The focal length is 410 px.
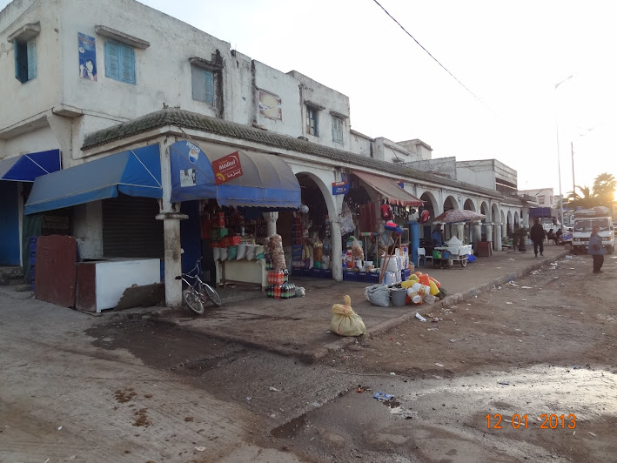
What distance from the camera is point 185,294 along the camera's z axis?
798 cm

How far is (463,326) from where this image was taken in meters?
7.28

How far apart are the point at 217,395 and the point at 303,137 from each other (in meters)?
13.3

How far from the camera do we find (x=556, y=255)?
21062 millimetres

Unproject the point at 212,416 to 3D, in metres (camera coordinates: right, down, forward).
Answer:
(-0.89, 1.73, 3.80)

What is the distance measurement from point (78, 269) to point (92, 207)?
74.7 inches

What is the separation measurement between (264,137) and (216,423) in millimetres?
7353

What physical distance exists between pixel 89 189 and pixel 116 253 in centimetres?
242

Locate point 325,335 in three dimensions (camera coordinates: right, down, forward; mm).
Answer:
(256, 1607, 6297)

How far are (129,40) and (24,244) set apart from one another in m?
6.10

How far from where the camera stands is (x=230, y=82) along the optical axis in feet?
47.4

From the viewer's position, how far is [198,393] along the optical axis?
4367 millimetres

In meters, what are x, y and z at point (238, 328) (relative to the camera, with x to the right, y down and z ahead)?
(-1.18, 1.62, 6.82)

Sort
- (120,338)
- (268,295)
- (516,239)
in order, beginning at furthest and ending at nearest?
(516,239), (268,295), (120,338)

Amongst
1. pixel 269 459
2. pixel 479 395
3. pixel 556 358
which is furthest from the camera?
pixel 556 358

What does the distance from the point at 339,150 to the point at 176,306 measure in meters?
7.13

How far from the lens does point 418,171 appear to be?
17.3 m

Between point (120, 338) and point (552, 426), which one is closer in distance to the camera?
point (552, 426)

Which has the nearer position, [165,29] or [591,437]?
[591,437]

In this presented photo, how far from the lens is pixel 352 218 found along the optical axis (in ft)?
47.1

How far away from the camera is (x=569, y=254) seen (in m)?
23.8

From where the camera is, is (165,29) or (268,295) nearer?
(268,295)

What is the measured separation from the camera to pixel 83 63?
10000 mm
